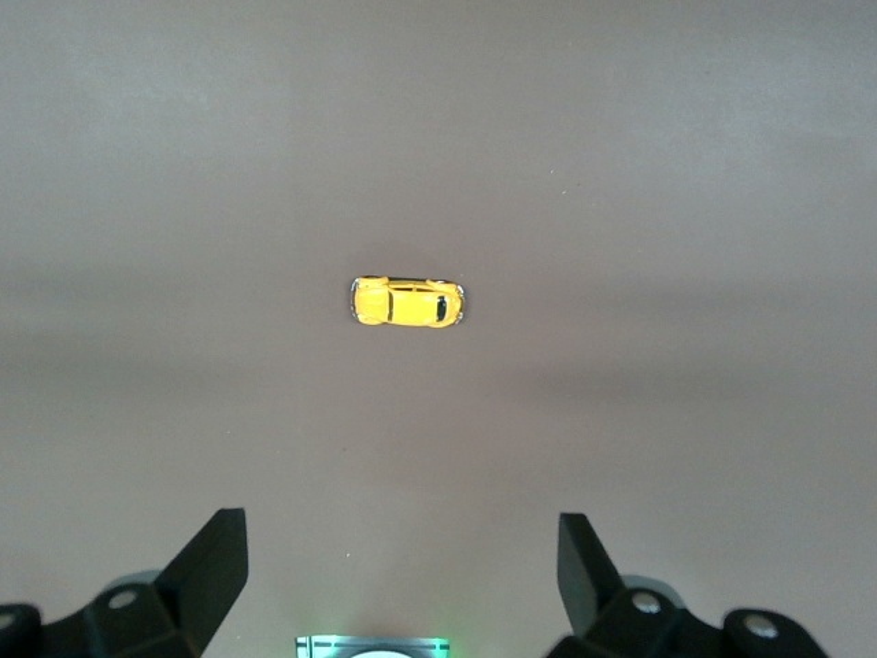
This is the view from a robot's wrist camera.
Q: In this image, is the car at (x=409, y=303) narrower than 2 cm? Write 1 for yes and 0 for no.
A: 0
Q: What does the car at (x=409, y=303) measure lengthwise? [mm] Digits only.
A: 110
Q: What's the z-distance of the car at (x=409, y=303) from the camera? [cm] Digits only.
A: 50.9
